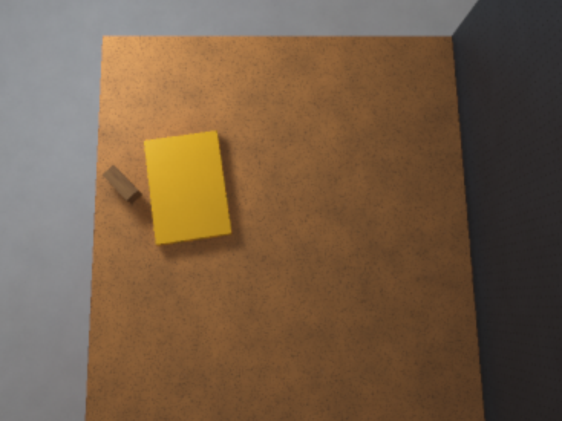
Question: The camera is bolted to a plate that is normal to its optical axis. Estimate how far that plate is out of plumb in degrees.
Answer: 81

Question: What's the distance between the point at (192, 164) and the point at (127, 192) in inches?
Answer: 4.7

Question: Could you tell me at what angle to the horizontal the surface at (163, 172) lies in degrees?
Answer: 0

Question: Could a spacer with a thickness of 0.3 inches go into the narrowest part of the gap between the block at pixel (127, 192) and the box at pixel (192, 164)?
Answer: yes

